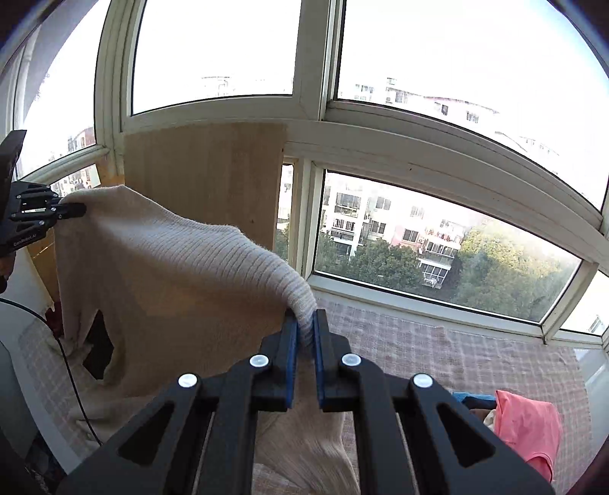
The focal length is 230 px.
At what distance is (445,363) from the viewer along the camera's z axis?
1.455 feet

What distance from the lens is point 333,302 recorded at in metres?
0.597

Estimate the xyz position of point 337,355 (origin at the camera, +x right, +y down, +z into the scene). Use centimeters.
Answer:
(1.2, 3.9, 8.4)

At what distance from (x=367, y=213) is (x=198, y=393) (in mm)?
522

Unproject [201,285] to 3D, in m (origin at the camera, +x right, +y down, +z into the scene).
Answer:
(-0.060, 0.018, 0.126)

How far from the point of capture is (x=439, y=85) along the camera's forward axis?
0.317m

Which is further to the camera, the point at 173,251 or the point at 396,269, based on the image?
the point at 396,269

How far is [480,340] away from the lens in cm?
49.4

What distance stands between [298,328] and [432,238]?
51.0 cm

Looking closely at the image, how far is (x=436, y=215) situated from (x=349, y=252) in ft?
0.785

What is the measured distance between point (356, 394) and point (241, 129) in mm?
483

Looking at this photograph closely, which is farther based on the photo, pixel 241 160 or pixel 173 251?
pixel 241 160

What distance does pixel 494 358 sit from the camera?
439 mm

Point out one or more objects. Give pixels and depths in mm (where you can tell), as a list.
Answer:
- wooden board [205, 171]: 483 mm
- checked bed cover [437, 350]: 476 mm
- pink garment [529, 427]
- cream sweater [163, 274]

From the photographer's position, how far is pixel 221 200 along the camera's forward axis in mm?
499

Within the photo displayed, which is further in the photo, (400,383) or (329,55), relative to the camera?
(329,55)

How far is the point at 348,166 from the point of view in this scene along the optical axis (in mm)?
415

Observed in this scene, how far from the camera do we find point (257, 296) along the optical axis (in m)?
0.121
